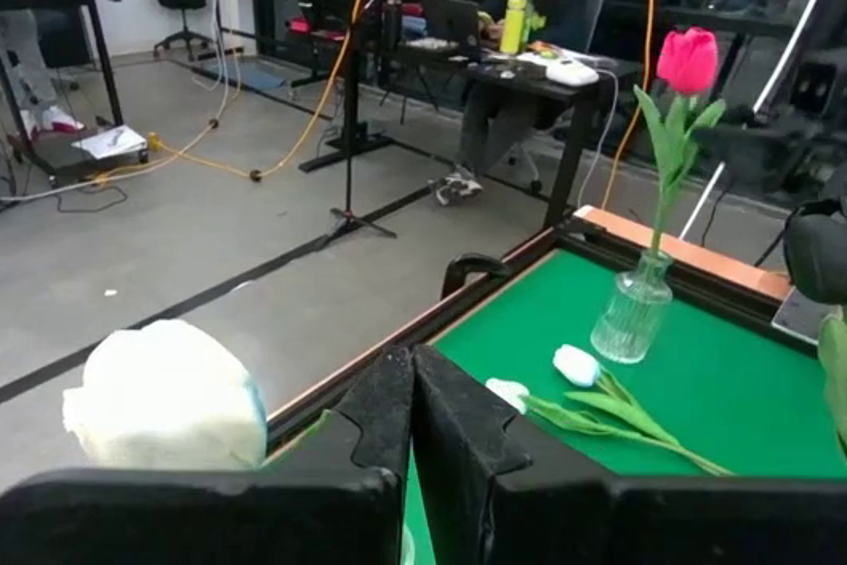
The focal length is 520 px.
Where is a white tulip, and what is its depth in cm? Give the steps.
Pixel: (575, 364)
Opposite edges: (554, 355), (598, 377)
Size in the image = sqrt((598 - 554)^2 + (377 - 355)^2) = 49 px
True size ≈ 4.8 cm
Distance = focal length * true size / size in the image = 520 * 4.8 / 49 = 50.9 cm
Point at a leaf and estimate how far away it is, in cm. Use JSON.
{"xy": [630, 413], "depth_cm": 50.0}
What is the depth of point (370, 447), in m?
0.064
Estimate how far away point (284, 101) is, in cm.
387.3
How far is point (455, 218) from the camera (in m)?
2.550
